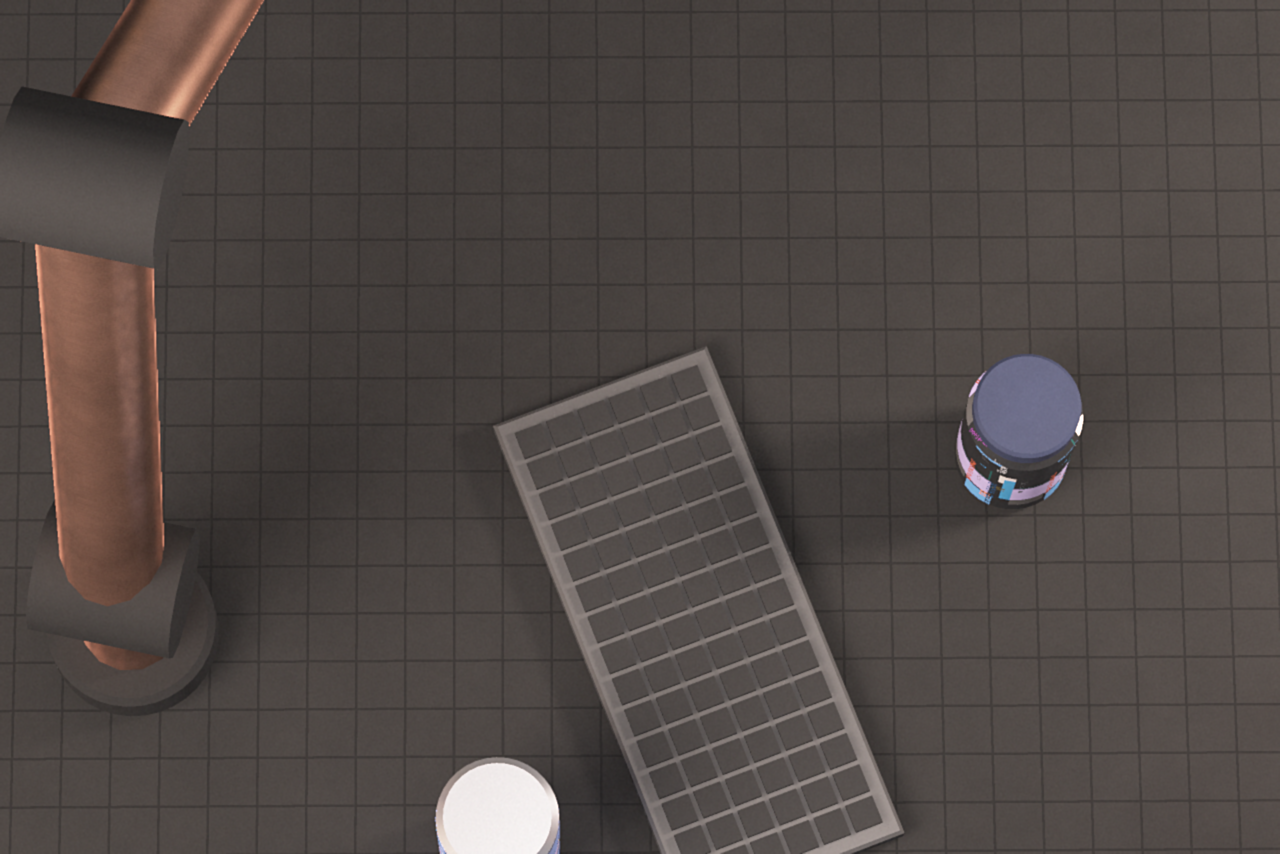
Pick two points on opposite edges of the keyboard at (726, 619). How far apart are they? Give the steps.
True span ~ 13.0 cm
Opposite edges: (590, 674), (804, 588)
Span in the image = sqrt((804 - 590)**2 + (674 - 588)**2) = 231 px
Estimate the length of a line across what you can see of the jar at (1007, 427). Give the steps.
True span ~ 6.3 cm
Opposite edges: (964, 413), (1073, 449)
Span in the image = sqrt((1073 - 964)**2 + (449 - 413)**2) = 115 px
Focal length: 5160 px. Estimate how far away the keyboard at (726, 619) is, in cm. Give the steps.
Depth = focal length * true span / span in the image = 5160 * 13.0 / 231 = 290.4 cm
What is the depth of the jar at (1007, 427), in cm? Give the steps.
Depth = focal length * true span / span in the image = 5160 * 6.3 / 115 = 282.7 cm
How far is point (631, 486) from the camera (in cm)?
291.3
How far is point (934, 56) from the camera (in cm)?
299.8
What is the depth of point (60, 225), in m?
2.379
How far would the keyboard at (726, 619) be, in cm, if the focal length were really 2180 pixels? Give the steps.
Depth = focal length * true span / span in the image = 2180 * 13.0 / 231 = 122.7 cm
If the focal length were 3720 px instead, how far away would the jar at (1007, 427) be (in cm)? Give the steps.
Depth = focal length * true span / span in the image = 3720 * 6.3 / 115 = 203.8 cm
